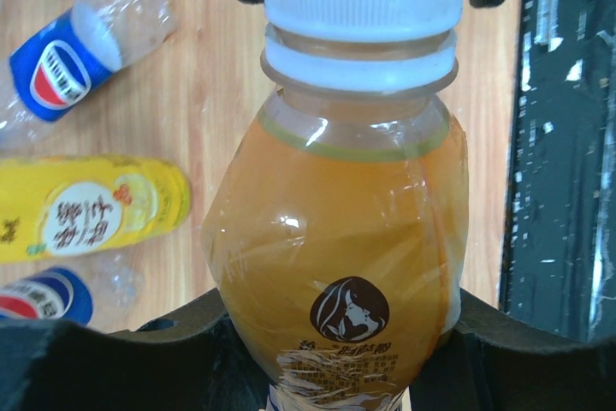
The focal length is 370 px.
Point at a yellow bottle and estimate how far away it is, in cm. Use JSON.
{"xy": [64, 205], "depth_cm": 21.2}
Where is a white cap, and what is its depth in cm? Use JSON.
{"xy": [334, 20], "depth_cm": 5.4}
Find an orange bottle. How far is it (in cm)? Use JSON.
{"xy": [336, 224], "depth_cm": 5.9}
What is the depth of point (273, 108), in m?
0.065
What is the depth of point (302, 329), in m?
0.066
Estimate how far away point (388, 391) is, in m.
0.083
